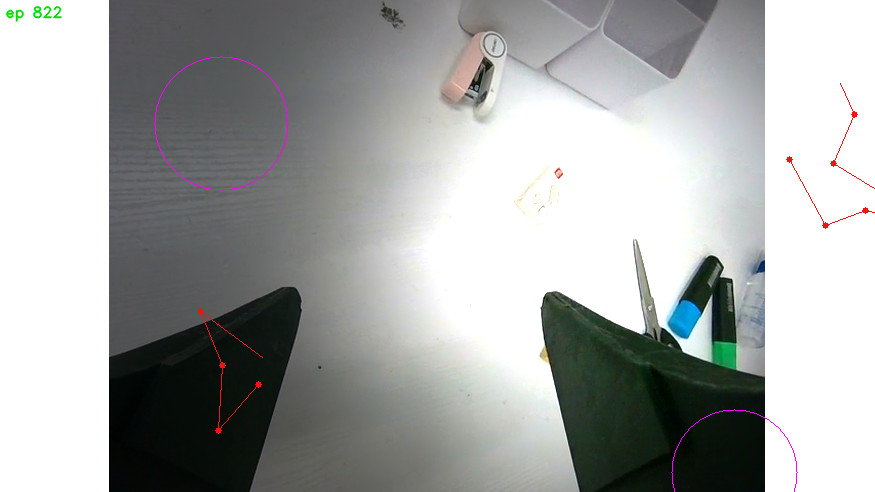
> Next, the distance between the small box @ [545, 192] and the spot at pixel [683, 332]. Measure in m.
It's about 0.221 m.
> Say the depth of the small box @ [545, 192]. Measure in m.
It's 0.351 m away.
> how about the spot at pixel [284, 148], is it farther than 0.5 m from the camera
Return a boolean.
false
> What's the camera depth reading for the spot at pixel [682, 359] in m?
Depth: 0.084 m.
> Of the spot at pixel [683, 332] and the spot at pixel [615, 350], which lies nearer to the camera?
Looks like the spot at pixel [615, 350].
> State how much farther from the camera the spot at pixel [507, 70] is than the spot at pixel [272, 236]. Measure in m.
0.088 m behind.
